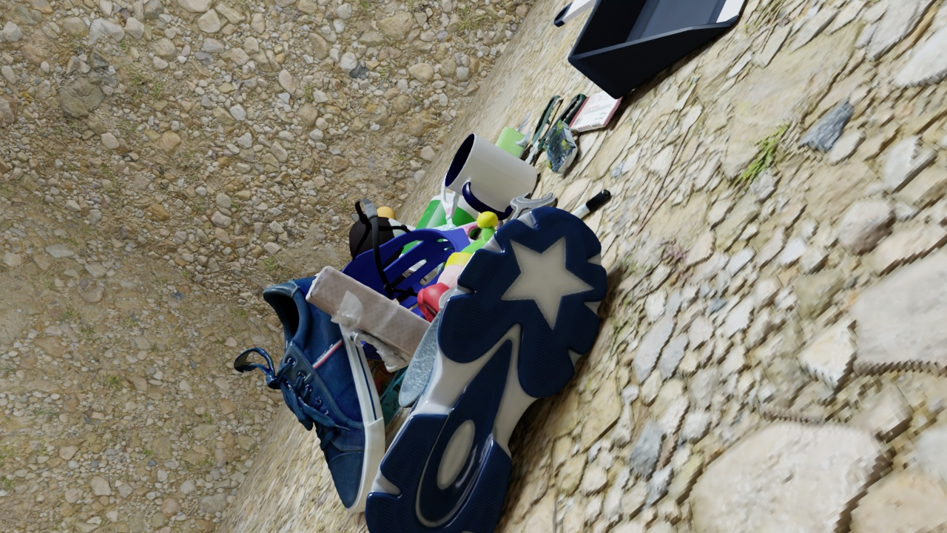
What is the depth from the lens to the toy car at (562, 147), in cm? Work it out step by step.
Edge pixels: (552, 125), (566, 172)
Physical size parallel to the image plane ≈ 5.7 cm
Size in the image = √((566 − 552)² + (172 − 125)²) = 49 px
Focal length ≈ 680 px
Depth = focal length × physical size / size in the image = 680 × 5.7 / 49 = 79.1 cm
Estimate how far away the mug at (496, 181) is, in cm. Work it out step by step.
Edge pixels: (456, 152), (531, 193)
Physical size parallel to the image plane ≈ 11.2 cm
Size in the image = √((531 − 456)² + (193 − 152)²) = 85 px
Depth = focal length × physical size / size in the image = 680 × 11.2 / 85 = 89.6 cm
